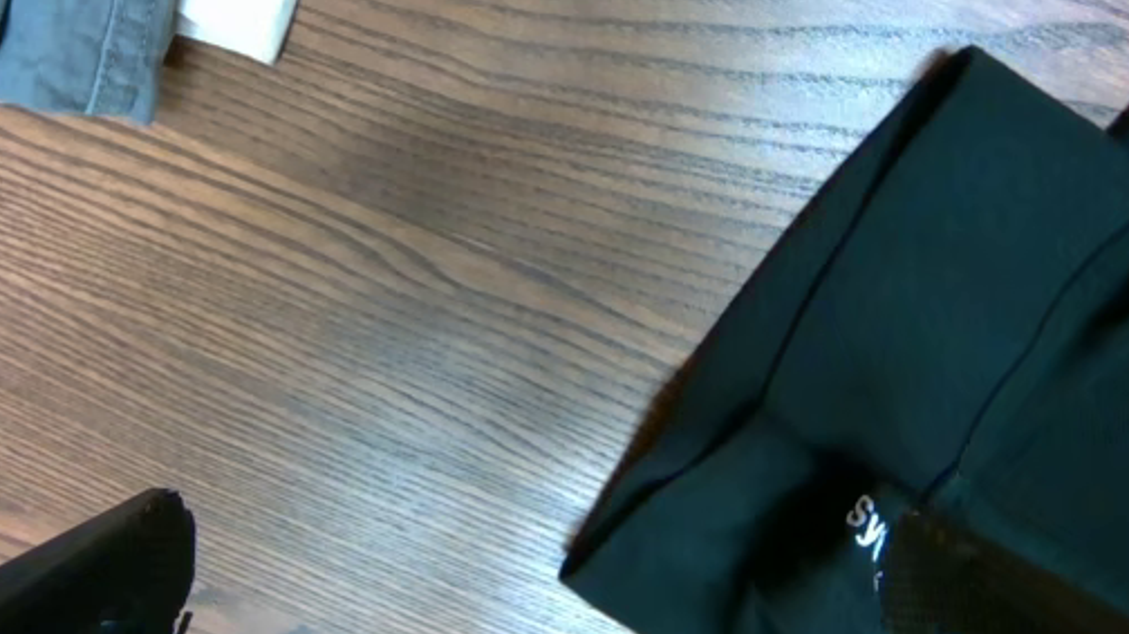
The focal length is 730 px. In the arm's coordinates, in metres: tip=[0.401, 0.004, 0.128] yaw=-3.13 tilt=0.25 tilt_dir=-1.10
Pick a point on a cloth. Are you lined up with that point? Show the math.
Cloth: pixel (975, 359)
Spot straight below the gripper: (590, 287)
Offset right in the image ~ 0.112 m
Offset up in the image ~ -0.015 m
Image right, in the arm's axes = (cos(yaw), sin(yaw)) = (cos(-3.13), sin(-3.13)) = (-1.000, -0.012)
Image up, in the arm's axes = (-sin(yaw), cos(yaw)) = (0.012, -1.000)
Move = offset right * image right + offset up * image up = 0.112 * (-1.000, -0.012) + (-0.015) * (0.012, -1.000) = (-0.112, 0.014) m
New position = tip + move = (0.401, 0.004) + (-0.112, 0.014) = (0.289, 0.018) m
Length of the move = sqrt((-0.112)**2 + 0.014**2) = 0.113 m
Lined up (within 0.02 m)? 0.113 >= 0.02, so no
